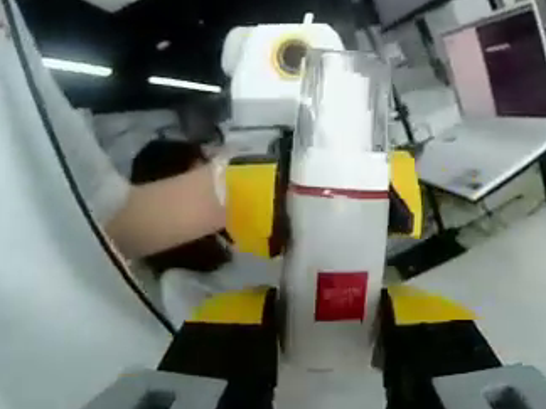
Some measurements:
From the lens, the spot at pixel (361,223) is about 3.9 inches away.
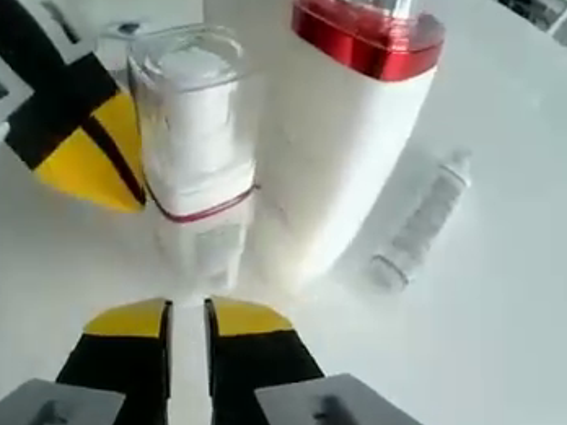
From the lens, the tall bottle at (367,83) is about 3.1 inches away.
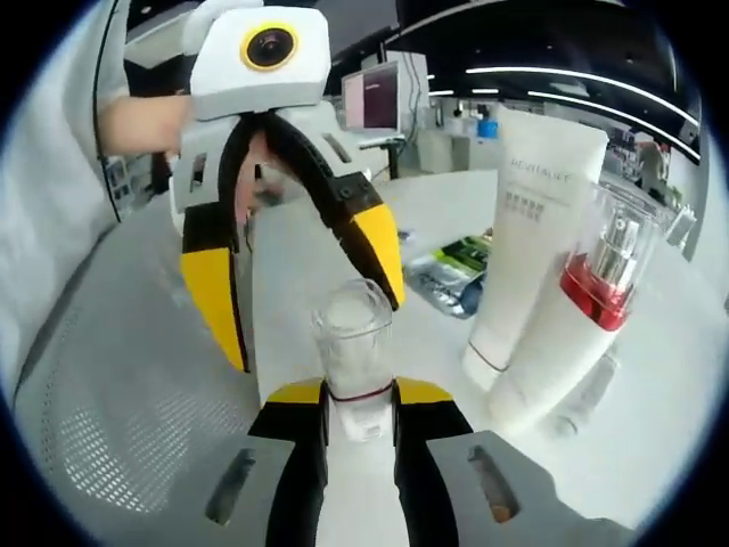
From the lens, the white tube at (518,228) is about 4.0 inches away.
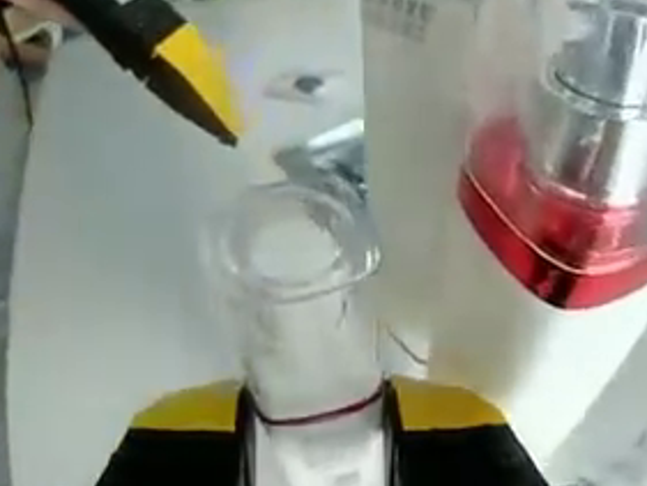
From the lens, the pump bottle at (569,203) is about 2.5 inches away.
